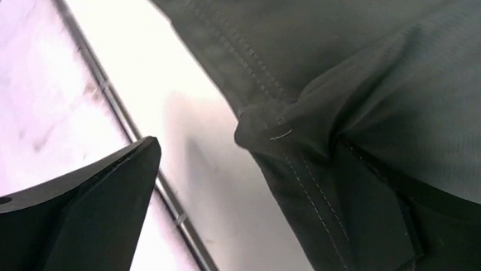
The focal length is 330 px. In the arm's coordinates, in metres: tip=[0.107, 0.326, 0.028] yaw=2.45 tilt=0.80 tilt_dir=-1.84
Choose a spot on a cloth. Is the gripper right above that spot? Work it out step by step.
Cloth: pixel (363, 25)
Where the gripper would land: (248, 142)
Gap right in the picture ~ 0.048 m
Gap up in the picture ~ 0.053 m
Picture right, in the arm's axes = (cos(yaw), sin(yaw)) = (cos(2.45), sin(2.45)) = (-0.770, 0.638)
Picture up, in the arm's axes = (-sin(yaw), cos(yaw)) = (-0.638, -0.770)
Move = gap right * picture right + gap up * picture up = 0.048 * (-0.770, 0.638) + 0.053 * (-0.638, -0.770) = (-0.071, -0.010) m
Goal = tip + move = (0.107, 0.326) + (-0.071, -0.010) = (0.036, 0.316) m
Distance to move = sqrt((-0.071)**2 + (-0.010)**2) = 0.072 m
Lined up (within 0.02 m)? 0.072 >= 0.02, so no
